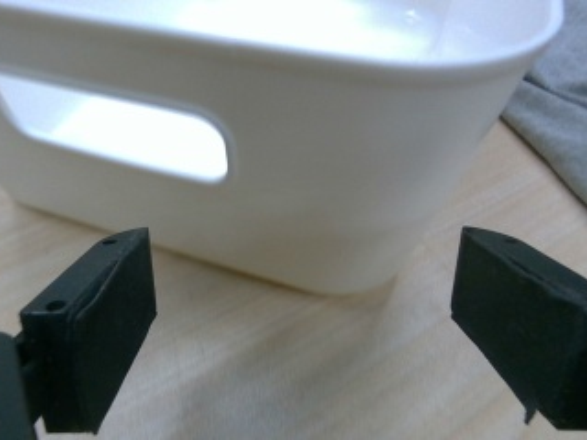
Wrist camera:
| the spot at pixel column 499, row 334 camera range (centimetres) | 8 |
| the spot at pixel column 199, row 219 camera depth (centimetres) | 13 |
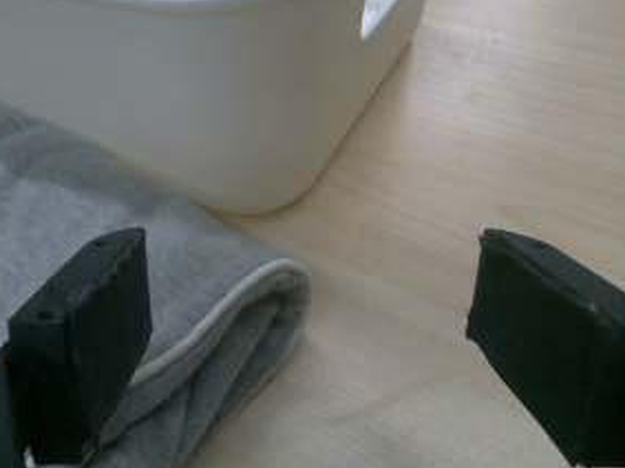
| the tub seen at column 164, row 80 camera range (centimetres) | 13 |
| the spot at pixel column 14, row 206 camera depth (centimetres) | 16 |
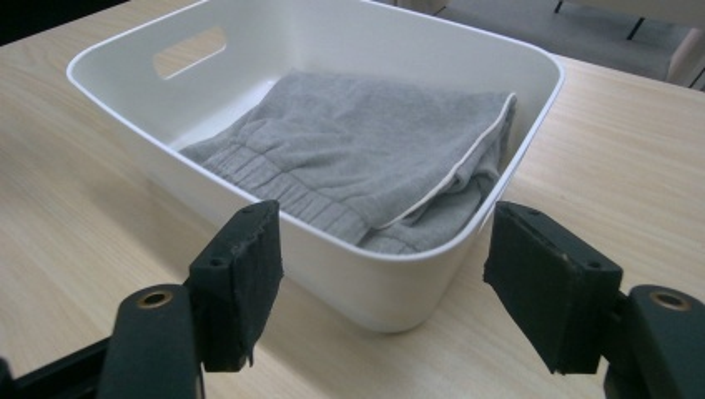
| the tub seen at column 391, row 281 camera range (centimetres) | 15 |
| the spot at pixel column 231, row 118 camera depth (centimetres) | 34 |
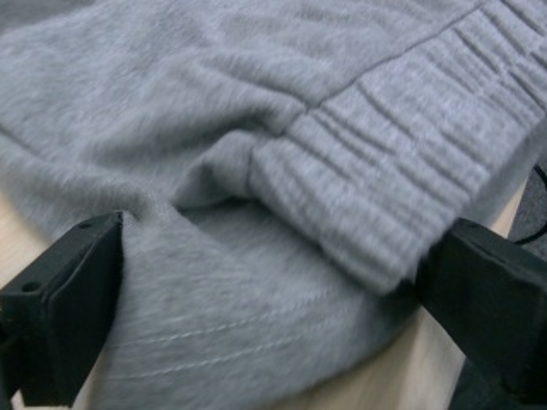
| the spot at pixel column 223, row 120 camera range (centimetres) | 10 |
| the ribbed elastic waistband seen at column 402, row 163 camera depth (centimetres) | 9 |
